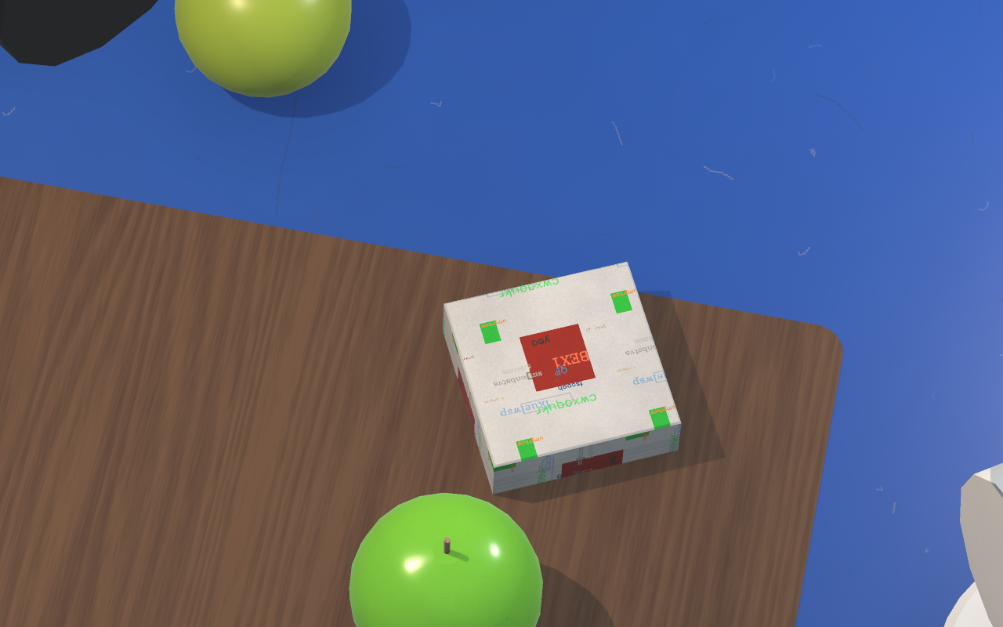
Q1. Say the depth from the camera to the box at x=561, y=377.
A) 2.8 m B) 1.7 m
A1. B)

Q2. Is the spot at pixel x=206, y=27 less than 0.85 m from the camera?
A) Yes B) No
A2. B)

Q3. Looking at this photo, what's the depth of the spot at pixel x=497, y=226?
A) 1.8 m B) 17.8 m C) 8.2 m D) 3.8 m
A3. A)

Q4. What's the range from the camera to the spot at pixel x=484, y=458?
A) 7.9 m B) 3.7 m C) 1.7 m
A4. C)

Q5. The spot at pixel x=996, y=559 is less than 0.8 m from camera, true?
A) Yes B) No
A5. B)

